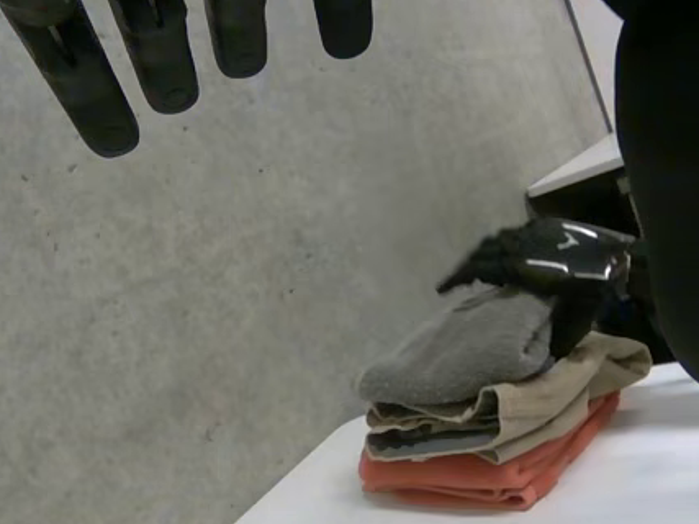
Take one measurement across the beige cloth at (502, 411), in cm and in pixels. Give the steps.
Real size ≈ 27.7 cm
Opposite edges: (370, 455), (650, 364)
Size in pixels = √((650 - 370)² + (455 - 364)²) = 294 px
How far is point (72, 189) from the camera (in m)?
0.694
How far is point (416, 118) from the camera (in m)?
1.333
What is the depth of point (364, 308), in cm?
105.3
